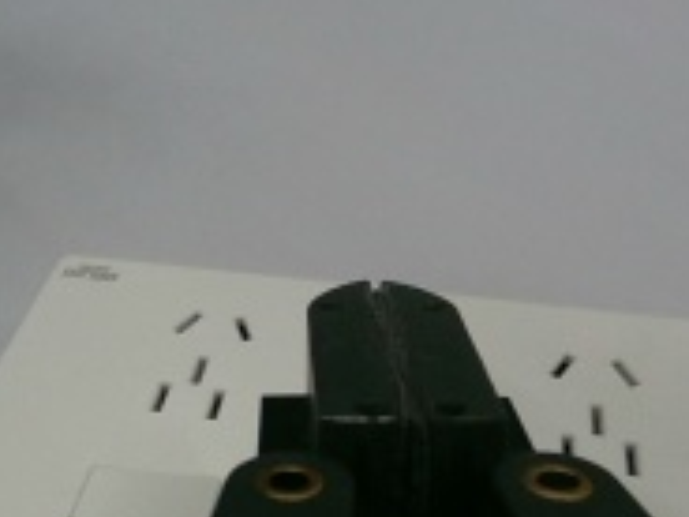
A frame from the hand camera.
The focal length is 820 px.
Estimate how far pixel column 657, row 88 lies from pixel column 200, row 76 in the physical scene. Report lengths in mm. Straight line: 178 millimeters.
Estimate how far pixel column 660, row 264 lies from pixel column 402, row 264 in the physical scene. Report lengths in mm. Straight line: 76 millimeters.
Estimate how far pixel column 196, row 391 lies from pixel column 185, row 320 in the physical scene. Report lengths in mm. Straight line: 23 millimeters.
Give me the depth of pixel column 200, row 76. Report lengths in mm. Maybe 331 millimeters.
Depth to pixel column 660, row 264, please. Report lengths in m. Roughly 0.245 meters from the viewpoint.
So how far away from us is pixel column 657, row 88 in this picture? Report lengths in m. Roughly 0.318 meters.
